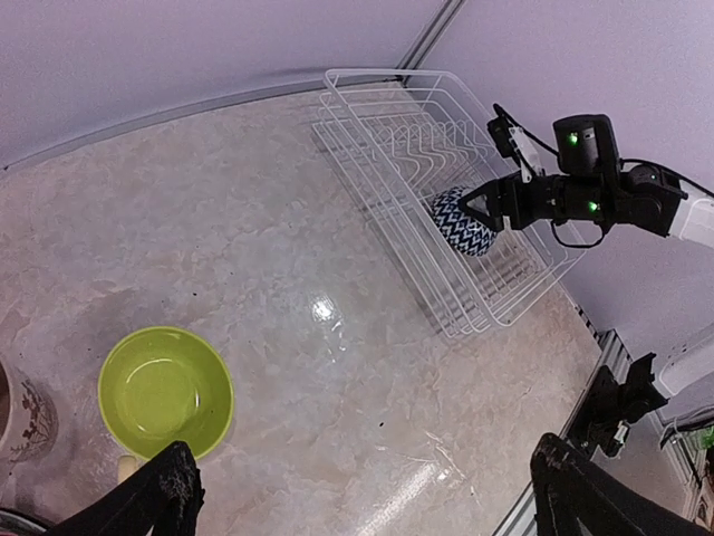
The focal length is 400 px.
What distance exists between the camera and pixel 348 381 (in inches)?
16.81

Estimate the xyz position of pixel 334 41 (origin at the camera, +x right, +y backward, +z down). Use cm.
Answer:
(-4.2, -60.9, -39.4)

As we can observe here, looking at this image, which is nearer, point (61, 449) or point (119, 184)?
point (61, 449)

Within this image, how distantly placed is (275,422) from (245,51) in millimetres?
503

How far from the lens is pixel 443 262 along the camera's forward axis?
575 millimetres

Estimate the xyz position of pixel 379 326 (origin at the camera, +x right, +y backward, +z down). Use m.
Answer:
(0.026, -0.478, 0.071)

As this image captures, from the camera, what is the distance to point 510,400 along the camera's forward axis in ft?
1.685

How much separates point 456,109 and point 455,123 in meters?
0.056

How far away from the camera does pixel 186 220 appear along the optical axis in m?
0.430

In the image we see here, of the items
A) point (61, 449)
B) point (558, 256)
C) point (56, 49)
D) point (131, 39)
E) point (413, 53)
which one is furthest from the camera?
point (413, 53)

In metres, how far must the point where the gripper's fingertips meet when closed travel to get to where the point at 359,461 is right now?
0.332

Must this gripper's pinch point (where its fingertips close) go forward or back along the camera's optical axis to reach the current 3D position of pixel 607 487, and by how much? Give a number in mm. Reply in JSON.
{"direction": "back", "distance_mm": 33}

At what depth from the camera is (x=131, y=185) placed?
0.415 metres

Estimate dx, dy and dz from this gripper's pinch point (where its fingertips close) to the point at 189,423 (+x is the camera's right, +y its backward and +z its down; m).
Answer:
(-0.150, -0.212, 0.085)

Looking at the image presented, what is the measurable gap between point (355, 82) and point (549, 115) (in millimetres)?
379

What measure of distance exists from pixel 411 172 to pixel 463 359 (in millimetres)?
316

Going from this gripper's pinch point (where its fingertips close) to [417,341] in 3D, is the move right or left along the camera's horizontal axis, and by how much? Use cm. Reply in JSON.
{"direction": "right", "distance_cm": 7.4}

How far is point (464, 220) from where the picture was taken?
1.772 feet

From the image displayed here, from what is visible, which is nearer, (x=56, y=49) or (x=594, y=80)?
(x=56, y=49)

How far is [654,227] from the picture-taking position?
0.354 m

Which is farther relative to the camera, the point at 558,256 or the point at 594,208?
the point at 558,256

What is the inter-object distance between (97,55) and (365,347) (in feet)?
1.575

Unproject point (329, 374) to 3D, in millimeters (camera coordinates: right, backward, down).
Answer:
(-32, -422, 116)

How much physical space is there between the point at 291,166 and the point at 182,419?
1.194 feet

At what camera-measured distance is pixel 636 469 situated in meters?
0.565

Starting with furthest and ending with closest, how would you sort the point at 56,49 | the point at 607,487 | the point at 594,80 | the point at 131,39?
the point at 594,80 > the point at 131,39 > the point at 56,49 > the point at 607,487

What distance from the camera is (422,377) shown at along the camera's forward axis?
46.9cm
